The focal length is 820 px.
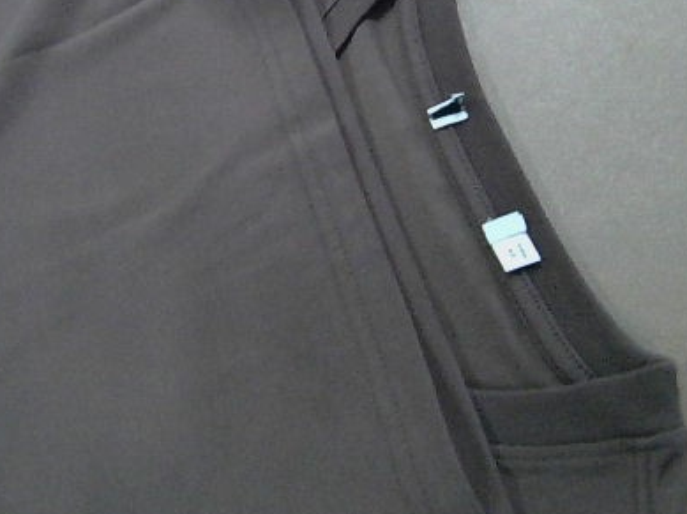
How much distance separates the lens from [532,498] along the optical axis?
25.8cm

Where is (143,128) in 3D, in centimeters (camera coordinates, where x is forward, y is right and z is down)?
(34.2, -8.6, -5.5)

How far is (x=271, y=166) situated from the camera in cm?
31.7

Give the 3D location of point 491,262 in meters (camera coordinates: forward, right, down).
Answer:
(0.280, 0.049, 0.001)

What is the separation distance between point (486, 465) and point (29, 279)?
0.199 metres

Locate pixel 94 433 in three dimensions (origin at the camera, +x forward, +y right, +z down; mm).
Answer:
(308, -94, 67)

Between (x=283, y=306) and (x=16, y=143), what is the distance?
158 millimetres

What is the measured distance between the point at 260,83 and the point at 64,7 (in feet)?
0.403

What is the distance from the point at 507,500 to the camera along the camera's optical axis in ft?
0.852

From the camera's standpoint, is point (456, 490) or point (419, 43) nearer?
point (456, 490)

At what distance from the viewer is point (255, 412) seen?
0.291 m

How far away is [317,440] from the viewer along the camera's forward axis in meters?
0.281

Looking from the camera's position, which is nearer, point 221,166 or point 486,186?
point 486,186

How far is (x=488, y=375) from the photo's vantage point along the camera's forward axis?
10.70 inches

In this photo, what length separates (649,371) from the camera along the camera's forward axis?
25.1cm

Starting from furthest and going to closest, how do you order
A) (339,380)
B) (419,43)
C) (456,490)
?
(419,43) → (339,380) → (456,490)

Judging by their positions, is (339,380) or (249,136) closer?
(339,380)

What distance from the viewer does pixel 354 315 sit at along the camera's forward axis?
0.290 meters

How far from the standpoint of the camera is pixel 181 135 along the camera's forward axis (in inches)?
13.18

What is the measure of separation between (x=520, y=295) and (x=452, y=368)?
3.2 cm

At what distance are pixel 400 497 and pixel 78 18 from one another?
0.853ft

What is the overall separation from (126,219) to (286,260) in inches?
2.99

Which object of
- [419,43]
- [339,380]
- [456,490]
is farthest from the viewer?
[419,43]
